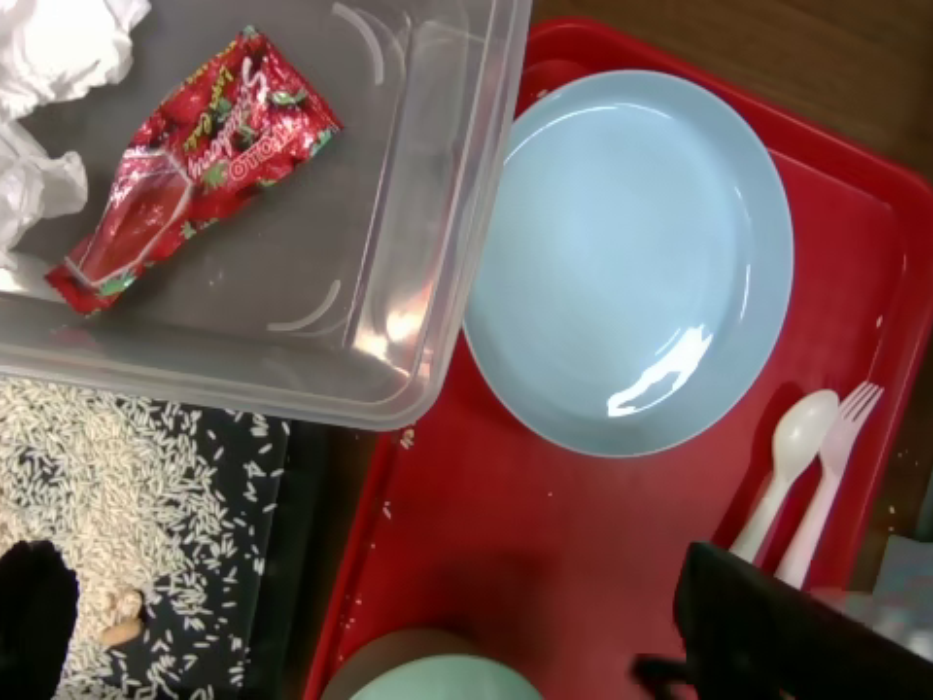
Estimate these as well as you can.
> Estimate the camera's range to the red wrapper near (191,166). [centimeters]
I'd say 25.9 cm.
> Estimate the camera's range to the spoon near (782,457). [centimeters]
I'd say 35.3 cm.
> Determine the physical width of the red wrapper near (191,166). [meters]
That'd be about 0.045 m.
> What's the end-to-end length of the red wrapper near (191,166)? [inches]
It's about 5.2 in long.
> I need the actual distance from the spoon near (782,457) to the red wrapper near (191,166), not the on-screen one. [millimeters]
Looks like 347 mm.
